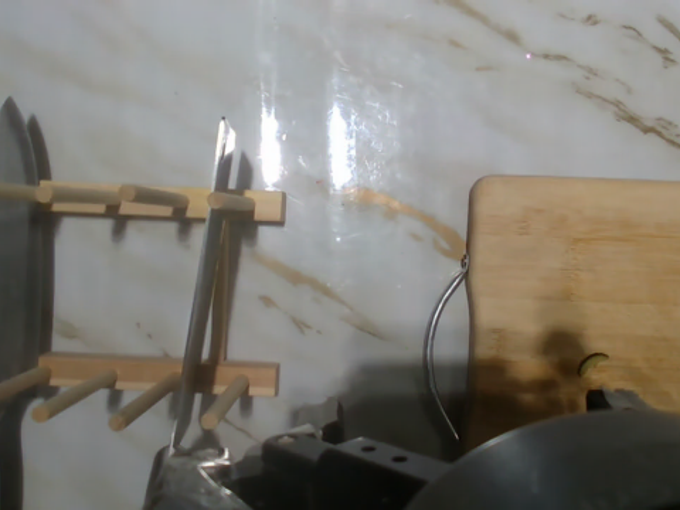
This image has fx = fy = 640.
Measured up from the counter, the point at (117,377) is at 18 millimeters.
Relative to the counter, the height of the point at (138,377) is 17 millimeters.
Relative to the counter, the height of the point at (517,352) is 17 millimeters.
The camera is 428 millimeters above the counter.
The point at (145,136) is 0 millimeters above the counter.
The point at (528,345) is 17 millimeters above the counter.
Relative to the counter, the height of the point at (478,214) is 18 millimeters.
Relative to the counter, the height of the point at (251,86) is 0 millimeters.
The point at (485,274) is 18 millimeters above the counter.
